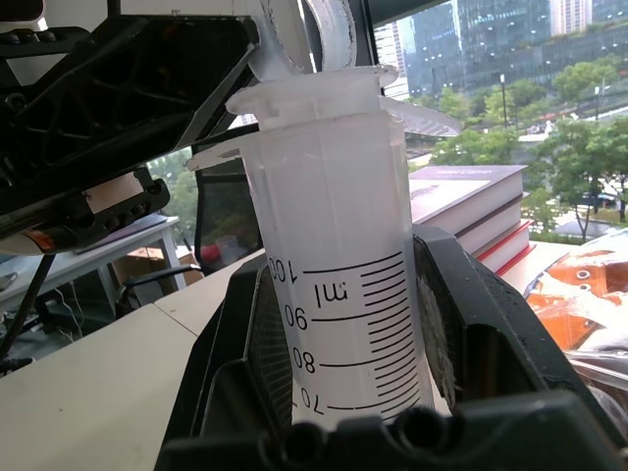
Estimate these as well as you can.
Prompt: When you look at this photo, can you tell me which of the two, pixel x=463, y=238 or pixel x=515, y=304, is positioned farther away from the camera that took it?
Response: Pixel x=463, y=238.

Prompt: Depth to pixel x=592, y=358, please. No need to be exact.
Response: 8 inches.

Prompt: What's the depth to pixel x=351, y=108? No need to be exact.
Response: 3 inches.

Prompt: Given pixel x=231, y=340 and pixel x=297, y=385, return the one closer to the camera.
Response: Pixel x=231, y=340.

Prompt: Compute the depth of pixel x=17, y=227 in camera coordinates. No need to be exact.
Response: 4 inches.

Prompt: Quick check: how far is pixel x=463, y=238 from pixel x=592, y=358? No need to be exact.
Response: 9 inches.

